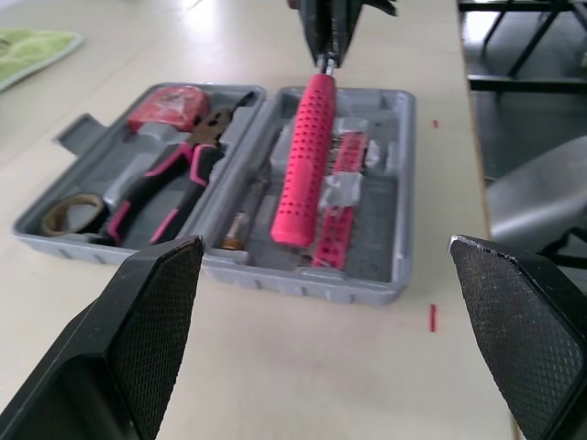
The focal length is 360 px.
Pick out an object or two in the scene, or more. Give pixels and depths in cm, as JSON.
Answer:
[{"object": "hammer", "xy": [303, 156], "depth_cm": 19.2}, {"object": "open grey tool case", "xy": [303, 283], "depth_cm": 17.9}, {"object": "tape roll", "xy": [69, 214], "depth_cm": 24.0}, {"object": "red tape measure", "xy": [168, 104], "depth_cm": 31.1}, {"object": "pink strip", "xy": [334, 215], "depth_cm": 21.3}, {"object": "pliers", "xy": [175, 175], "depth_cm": 26.0}]

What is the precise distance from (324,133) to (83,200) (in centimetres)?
17.5

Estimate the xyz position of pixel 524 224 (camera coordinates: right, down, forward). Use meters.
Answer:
(0.237, 0.005, 0.373)

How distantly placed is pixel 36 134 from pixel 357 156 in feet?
0.995

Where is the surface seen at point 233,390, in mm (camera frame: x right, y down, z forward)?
(-30, 79, 164)

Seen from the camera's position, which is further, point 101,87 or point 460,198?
point 101,87

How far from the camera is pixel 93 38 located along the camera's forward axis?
0.502 meters

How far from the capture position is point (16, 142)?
326 mm

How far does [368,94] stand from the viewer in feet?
0.980

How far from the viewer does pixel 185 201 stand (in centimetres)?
23.3

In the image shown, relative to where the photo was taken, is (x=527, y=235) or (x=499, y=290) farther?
(x=527, y=235)

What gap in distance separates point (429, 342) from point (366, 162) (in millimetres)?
124

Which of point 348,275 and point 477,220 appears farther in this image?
point 477,220

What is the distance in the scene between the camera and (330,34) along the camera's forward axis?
0.731 feet

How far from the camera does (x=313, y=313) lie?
18.8cm

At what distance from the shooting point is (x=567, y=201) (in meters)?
0.335

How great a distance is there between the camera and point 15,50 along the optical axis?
0.456 metres

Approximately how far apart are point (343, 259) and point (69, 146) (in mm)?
226
